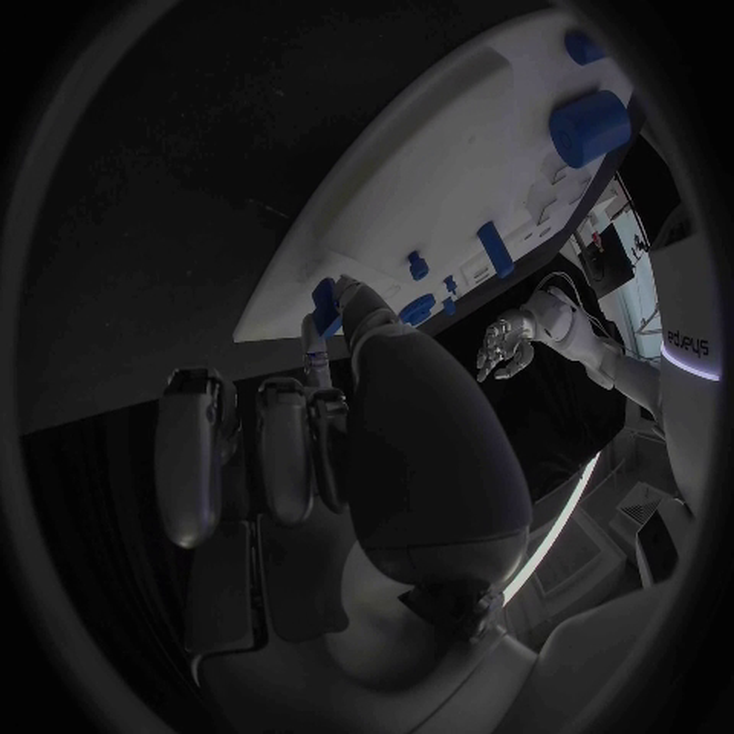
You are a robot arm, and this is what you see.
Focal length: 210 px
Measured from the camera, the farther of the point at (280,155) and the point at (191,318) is the point at (191,318).
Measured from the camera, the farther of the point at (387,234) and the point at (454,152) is the point at (387,234).
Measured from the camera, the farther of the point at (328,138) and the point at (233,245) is the point at (233,245).
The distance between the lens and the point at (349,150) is 3.0 inches.
